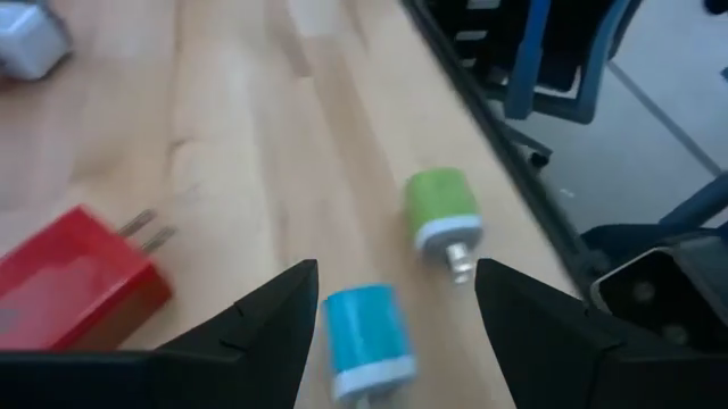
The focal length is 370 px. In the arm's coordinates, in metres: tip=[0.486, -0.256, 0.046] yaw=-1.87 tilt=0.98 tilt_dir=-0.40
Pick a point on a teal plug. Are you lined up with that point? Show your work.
Teal plug: at (366, 334)
Going straight down, the gripper lands at: (382, 310)
Gap right in the picture ≈ -0.006 m
Gap up in the picture ≈ -0.009 m
Picture right, in the arm's axes = (cos(yaw), sin(yaw)) = (cos(-1.87), sin(-1.87)) = (-0.295, -0.956)
Picture up, in the arm's axes = (-sin(yaw), cos(yaw)) = (0.956, -0.295)
Move = gap right × picture right + gap up × picture up = -0.006 × (-0.295, -0.956) + (-0.009) × (0.956, -0.295) = (-0.007, 0.008) m
New position = tip + move = (0.486, -0.256) + (-0.007, 0.008) = (0.479, -0.248) m
Distance to move = √((-0.007)² + 0.008²) = 0.011 m
Lined up (within 0.02 m)? 0.011 < 0.02, so yes
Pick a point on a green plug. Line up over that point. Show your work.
Green plug: at (443, 216)
Going straight down, the gripper lands at: (382, 310)
Gap right in the picture ≈ 0.028 m
Gap up in the picture ≈ 0.043 m
Picture right, in the arm's axes = (cos(yaw), sin(yaw)) = (cos(-1.87), sin(-1.87)) = (-0.295, -0.956)
Picture up, in the arm's axes = (-sin(yaw), cos(yaw)) = (0.956, -0.295)
Move = gap right × picture right + gap up × picture up = 0.028 × (-0.295, -0.956) + 0.043 × (0.956, -0.295) = (0.033, -0.039) m
New position = tip + move = (0.486, -0.256) + (0.033, -0.039) = (0.519, -0.295) m
Distance to move = √(0.033² + (-0.039)²) = 0.051 m
Lined up to begin with (within 0.02 m)? 0.051 ≥ 0.02, so no
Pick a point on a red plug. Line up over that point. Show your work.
Red plug: at (74, 278)
Going straight down, the gripper lands at: (382, 310)
Gap right in the picture ≈ -0.107 m
Gap up in the picture ≈ 0.006 m
Picture right, in the arm's axes = (cos(yaw), sin(yaw)) = (cos(-1.87), sin(-1.87)) = (-0.295, -0.956)
Picture up, in the arm's axes = (-sin(yaw), cos(yaw)) = (0.956, -0.295)
Move = gap right × picture right + gap up × picture up = -0.107 × (-0.295, -0.956) + 0.006 × (0.956, -0.295) = (0.037, 0.101) m
New position = tip + move = (0.486, -0.256) + (0.037, 0.101) = (0.523, -0.155) m
Distance to move = √(0.037² + 0.101²) = 0.108 m
Lined up to begin with (within 0.02 m)? 0.108 ≥ 0.02, so no
